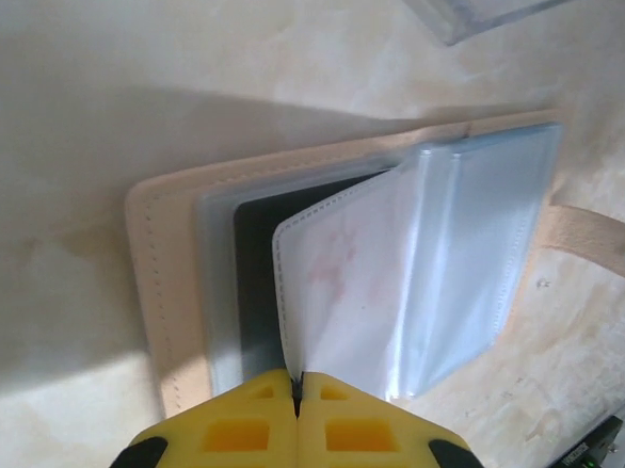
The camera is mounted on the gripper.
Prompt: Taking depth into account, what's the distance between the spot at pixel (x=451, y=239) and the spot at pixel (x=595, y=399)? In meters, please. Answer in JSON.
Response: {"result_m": 0.36}

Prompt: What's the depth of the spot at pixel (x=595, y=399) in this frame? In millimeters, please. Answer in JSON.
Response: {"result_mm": 381}

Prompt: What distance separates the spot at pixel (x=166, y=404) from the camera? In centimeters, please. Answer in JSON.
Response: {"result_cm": 10}

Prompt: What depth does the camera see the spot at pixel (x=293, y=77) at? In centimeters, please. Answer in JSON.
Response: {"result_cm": 9}

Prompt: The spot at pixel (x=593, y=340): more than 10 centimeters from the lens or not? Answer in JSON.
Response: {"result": true}

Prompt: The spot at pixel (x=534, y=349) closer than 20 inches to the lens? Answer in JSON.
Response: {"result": true}

